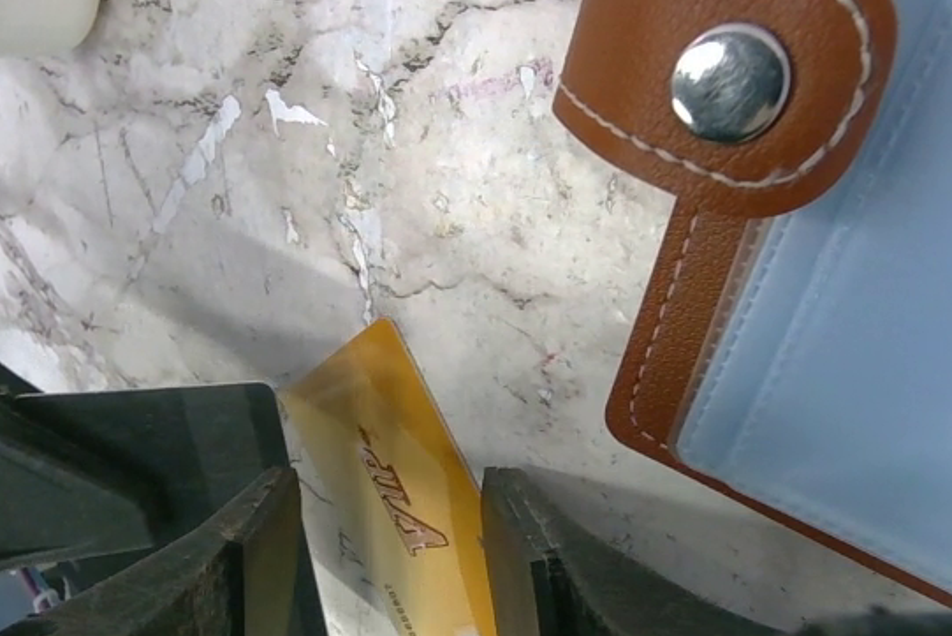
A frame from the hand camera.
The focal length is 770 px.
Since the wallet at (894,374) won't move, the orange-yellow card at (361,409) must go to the right in the image to meet it.
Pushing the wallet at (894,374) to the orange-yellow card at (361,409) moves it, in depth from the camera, farther
